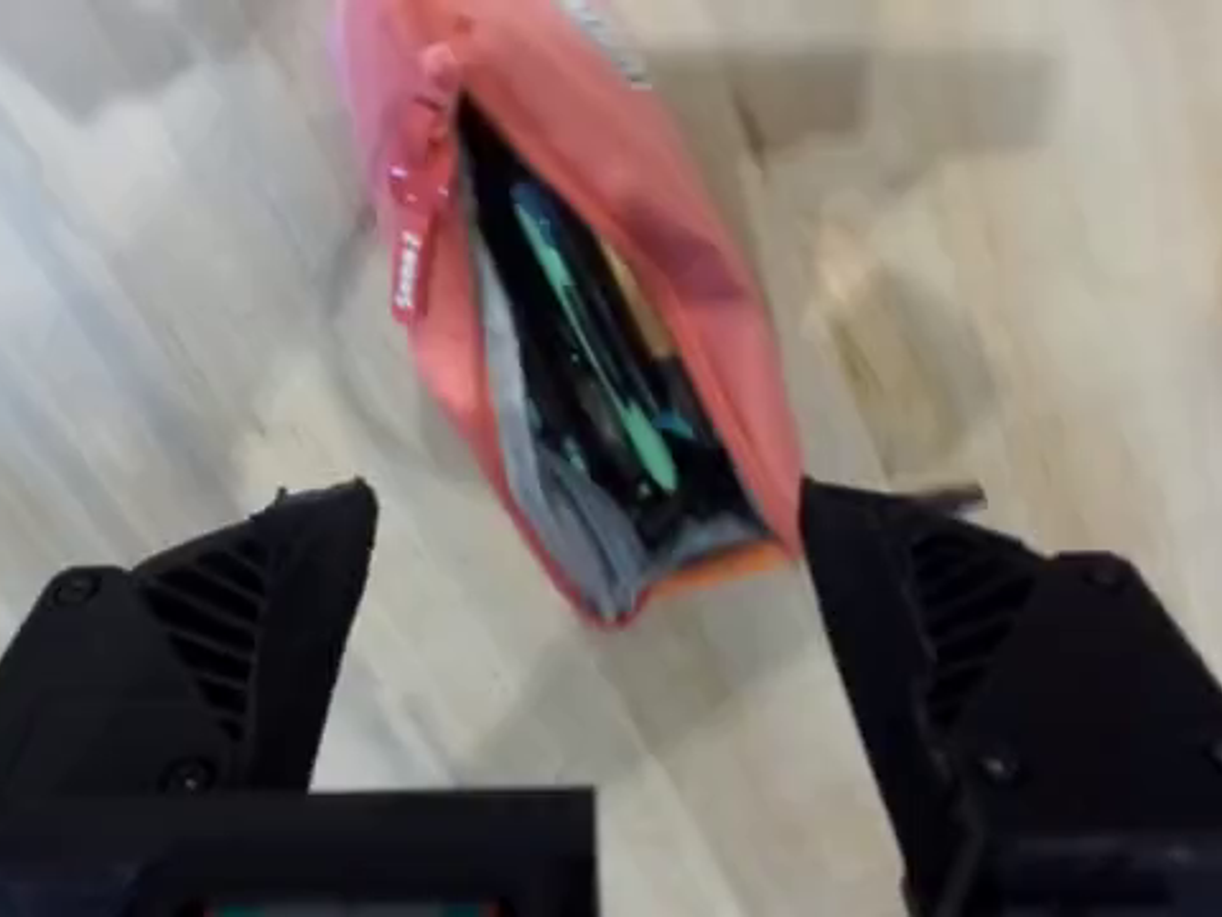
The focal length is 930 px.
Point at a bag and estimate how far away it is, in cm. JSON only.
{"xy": [574, 289], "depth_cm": 30.1}
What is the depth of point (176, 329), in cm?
34.9
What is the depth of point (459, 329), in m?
0.251
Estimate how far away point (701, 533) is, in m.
0.323
